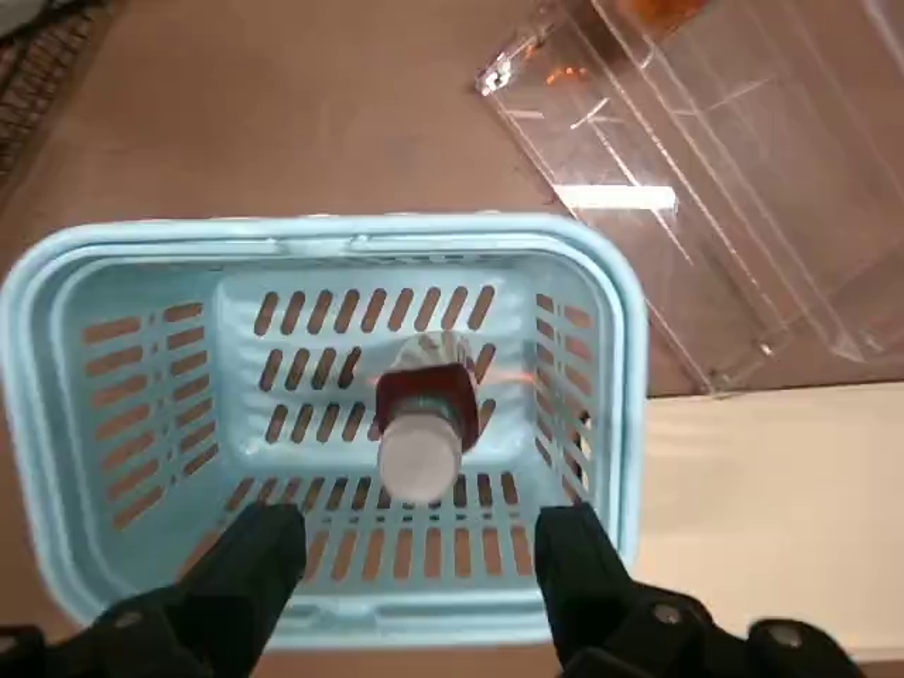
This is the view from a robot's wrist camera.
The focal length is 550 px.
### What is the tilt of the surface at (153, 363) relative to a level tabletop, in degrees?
85 degrees.

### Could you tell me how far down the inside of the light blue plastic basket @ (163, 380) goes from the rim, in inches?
7.0 inches.

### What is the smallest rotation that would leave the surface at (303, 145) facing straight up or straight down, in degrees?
0 degrees.

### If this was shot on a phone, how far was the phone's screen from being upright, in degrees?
80 degrees.

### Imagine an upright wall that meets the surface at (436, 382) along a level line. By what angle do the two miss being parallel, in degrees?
24 degrees.

